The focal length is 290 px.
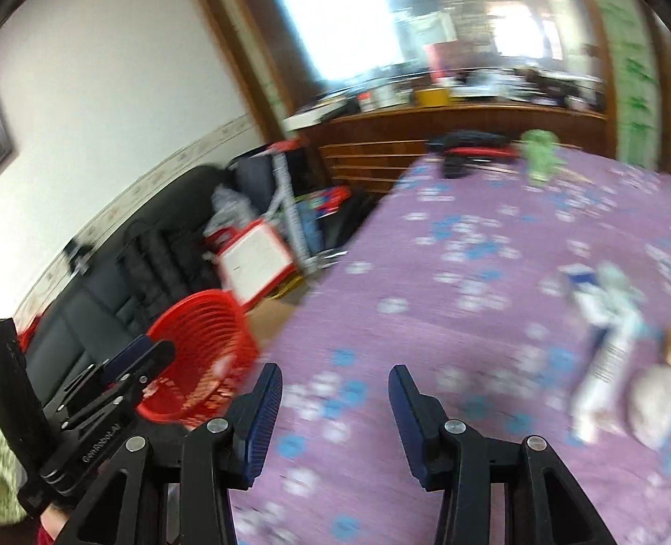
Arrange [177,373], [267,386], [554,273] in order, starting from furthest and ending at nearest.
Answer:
[177,373], [554,273], [267,386]

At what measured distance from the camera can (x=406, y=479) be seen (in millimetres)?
173

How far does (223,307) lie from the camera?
39.3 cm

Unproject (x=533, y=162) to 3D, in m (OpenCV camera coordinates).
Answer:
(0.379, -0.221, 0.423)

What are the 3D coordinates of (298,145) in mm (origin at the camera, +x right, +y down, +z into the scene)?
(-165, -577, 1198)

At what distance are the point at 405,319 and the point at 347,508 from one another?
19.7cm

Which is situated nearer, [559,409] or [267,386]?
[267,386]

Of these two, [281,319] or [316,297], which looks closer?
[316,297]

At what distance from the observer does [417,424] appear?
7.5cm

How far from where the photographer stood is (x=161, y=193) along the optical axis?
112.6cm

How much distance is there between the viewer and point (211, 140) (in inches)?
53.22

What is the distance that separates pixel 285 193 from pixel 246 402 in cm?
103.1

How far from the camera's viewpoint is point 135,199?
1.10 metres

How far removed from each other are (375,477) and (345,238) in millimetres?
905

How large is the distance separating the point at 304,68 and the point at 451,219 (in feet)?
3.82

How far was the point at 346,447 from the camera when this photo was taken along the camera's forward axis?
0.689 ft

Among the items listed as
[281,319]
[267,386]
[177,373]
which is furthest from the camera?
[281,319]

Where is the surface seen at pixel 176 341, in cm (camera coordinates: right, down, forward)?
(-26.1, 10.8, 40.5)

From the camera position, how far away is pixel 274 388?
0.10 m

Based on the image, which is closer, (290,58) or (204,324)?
(204,324)

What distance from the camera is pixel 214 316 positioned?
420mm

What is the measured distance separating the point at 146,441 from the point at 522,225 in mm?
447

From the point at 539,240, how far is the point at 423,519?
35.0cm
